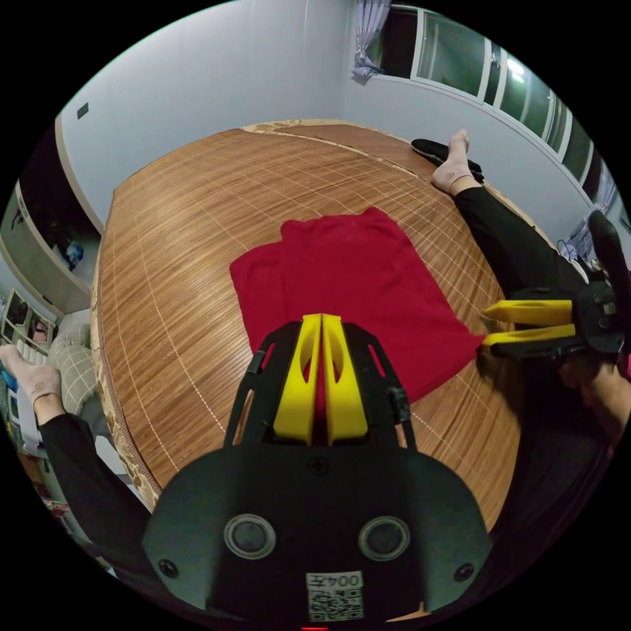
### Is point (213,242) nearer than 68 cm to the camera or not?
Yes

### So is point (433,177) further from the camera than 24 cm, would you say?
Yes

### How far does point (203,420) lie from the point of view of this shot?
19.7 cm

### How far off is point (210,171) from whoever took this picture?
53.9 cm

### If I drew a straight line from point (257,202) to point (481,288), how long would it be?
60.9 cm

